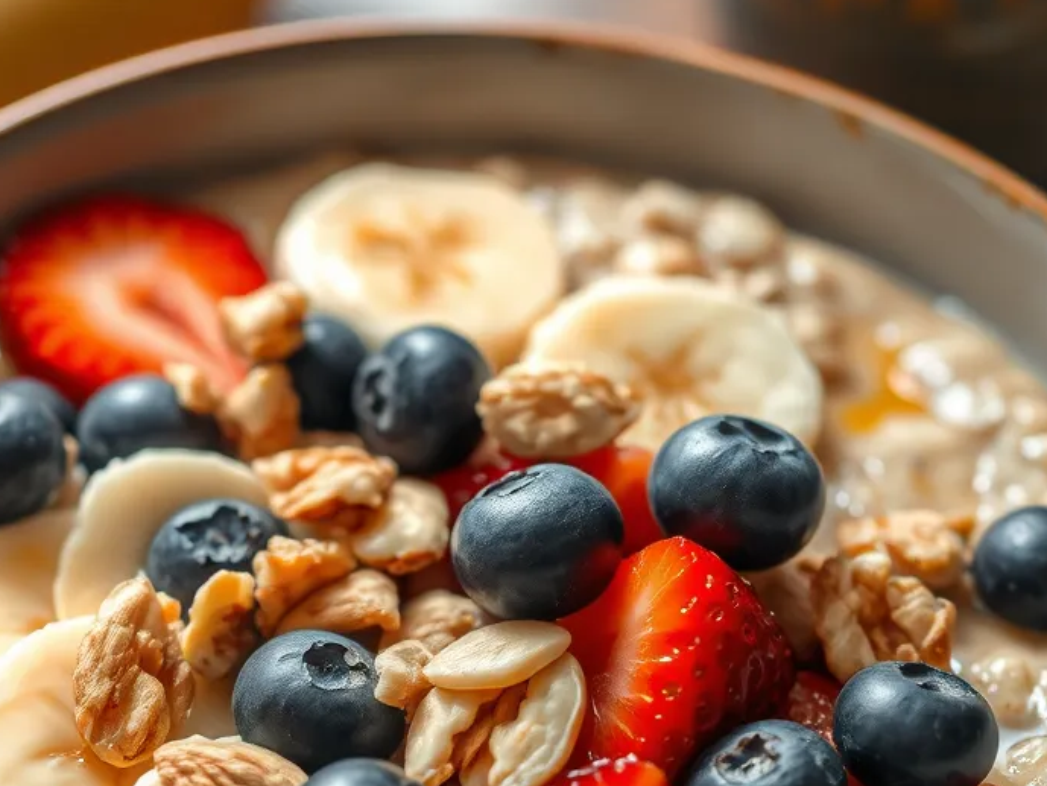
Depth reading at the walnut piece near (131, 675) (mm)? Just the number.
246
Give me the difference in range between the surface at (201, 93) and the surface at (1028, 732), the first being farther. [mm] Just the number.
46
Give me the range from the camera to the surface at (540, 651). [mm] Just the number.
242
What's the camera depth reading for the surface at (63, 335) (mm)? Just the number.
288
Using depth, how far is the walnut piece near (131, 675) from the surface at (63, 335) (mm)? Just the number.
56
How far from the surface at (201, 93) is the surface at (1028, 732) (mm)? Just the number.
117
